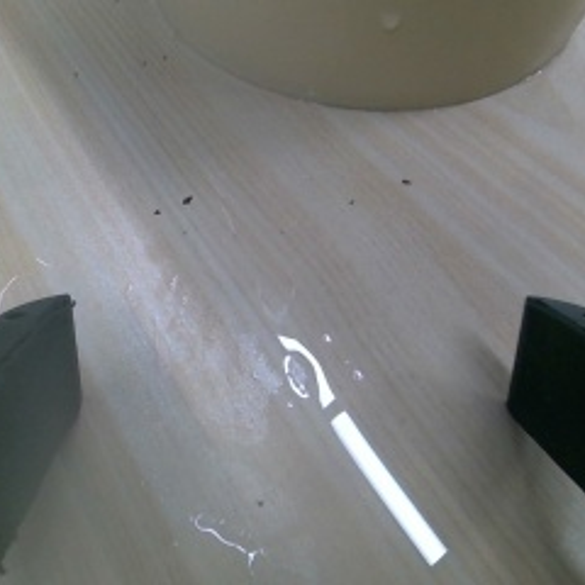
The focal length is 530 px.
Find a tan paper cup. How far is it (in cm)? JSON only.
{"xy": [354, 54], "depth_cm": 12.4}
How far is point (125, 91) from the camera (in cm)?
14.2
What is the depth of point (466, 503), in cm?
9.2
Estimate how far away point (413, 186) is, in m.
0.126
